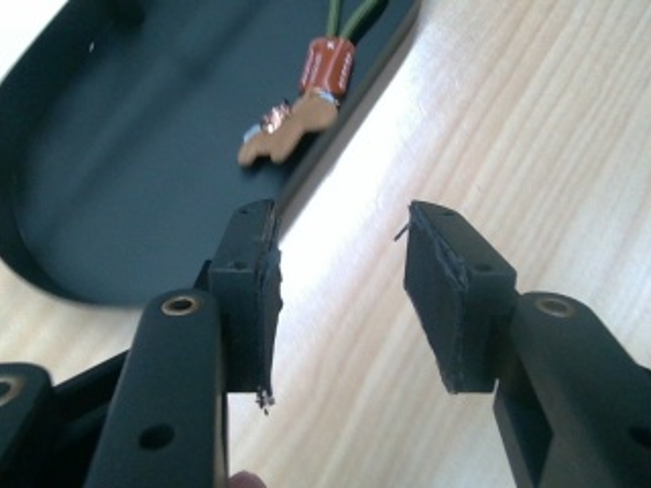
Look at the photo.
### Depth reading at the spot at pixel 584,129? A rough figure will do.
Approximately 239 mm

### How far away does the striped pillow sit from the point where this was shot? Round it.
The camera can't see the striped pillow from here.

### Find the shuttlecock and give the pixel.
The camera can't see the shuttlecock from here.

### Find a red-brown tag and give the pixel.
328,66

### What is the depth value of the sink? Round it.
There isn't a sink in this view.

